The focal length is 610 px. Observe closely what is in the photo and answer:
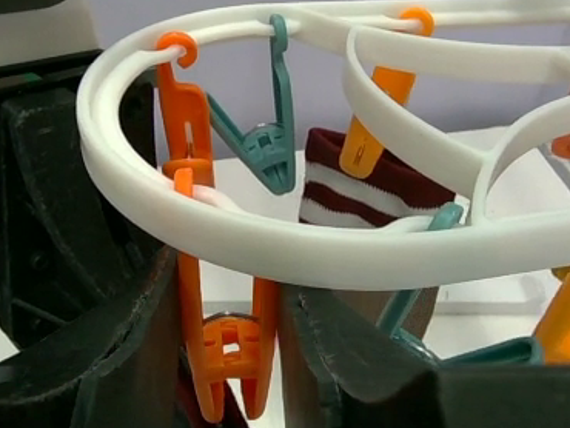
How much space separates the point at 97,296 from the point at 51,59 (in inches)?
2.93

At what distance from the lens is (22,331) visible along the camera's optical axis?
20.3 cm

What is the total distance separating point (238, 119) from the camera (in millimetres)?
770

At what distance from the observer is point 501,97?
2.654 feet

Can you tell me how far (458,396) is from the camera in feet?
0.112

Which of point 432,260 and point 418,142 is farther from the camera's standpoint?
point 418,142

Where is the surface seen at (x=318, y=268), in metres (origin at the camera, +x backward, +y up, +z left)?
(-0.108, -0.009, -0.006)

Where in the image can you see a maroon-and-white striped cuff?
(350,190)

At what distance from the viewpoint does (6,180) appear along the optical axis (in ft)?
0.574

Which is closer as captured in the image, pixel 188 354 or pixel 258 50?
pixel 188 354

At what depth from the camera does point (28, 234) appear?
18.6cm

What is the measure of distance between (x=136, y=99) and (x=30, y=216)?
49 millimetres

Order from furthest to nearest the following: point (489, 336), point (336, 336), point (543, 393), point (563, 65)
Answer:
point (489, 336), point (563, 65), point (336, 336), point (543, 393)

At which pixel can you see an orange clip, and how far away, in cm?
[219, 351], 14.4 cm

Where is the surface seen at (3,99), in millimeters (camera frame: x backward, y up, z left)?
(-169, 33, 81)

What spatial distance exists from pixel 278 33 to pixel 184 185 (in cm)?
8.6

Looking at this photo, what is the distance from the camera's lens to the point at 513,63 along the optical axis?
18.1 centimetres

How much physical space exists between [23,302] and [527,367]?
0.626 feet

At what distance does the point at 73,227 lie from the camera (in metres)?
0.176
